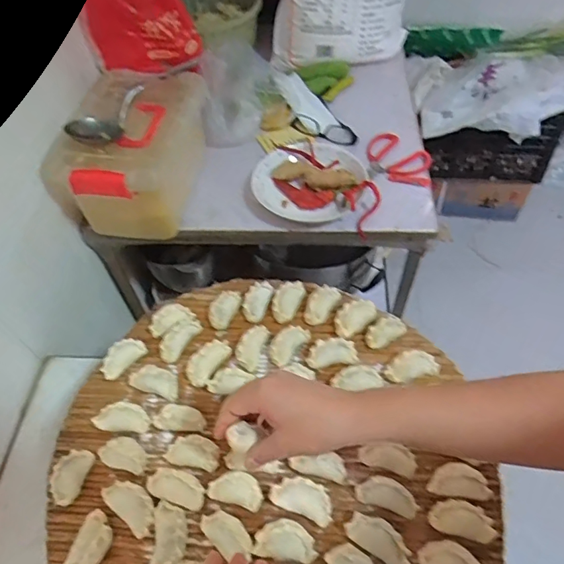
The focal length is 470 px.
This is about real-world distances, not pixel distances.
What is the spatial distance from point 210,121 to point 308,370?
552 millimetres

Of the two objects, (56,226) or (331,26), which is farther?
(331,26)

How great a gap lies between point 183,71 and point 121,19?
126mm

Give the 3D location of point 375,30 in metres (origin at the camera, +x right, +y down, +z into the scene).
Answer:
(0.206, -0.553, 1.039)

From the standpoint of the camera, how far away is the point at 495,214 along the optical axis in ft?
5.779

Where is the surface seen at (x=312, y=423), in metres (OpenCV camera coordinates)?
(0.024, 0.110, 0.367)

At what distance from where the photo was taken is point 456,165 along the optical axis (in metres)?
1.634

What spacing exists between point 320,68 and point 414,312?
3.905 feet

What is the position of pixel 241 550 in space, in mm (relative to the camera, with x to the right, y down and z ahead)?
(-37, 245, 432)

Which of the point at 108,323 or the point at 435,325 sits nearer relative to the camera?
the point at 108,323

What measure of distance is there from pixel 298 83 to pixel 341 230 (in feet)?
1.257

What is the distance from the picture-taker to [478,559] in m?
0.435

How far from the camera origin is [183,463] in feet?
1.612

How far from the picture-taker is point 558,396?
35.1 centimetres

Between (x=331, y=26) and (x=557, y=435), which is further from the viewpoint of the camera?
(x=331, y=26)

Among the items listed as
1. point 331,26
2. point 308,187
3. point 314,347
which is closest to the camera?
point 314,347

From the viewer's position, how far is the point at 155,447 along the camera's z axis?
513 millimetres

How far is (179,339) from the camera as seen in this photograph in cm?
56.7

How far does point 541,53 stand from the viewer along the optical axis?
151.7cm

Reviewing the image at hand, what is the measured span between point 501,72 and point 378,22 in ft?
2.371

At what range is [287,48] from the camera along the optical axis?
3.510 ft

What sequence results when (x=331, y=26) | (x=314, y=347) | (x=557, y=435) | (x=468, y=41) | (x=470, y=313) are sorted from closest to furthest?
(x=557, y=435), (x=314, y=347), (x=331, y=26), (x=468, y=41), (x=470, y=313)

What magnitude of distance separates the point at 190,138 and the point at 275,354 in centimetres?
45.2
